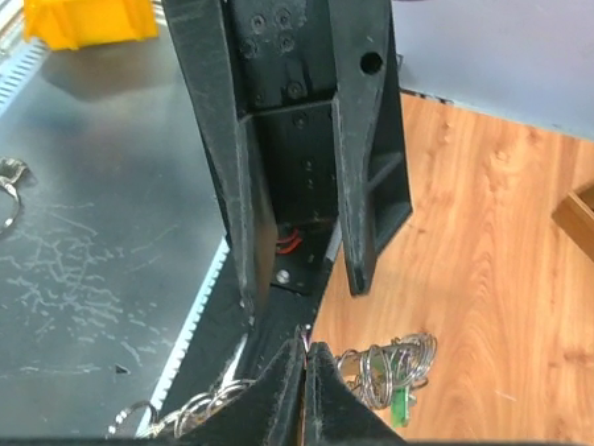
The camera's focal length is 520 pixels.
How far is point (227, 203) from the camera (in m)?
0.17
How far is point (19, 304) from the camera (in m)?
0.54
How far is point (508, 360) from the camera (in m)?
0.55
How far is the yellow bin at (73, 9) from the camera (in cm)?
65.8
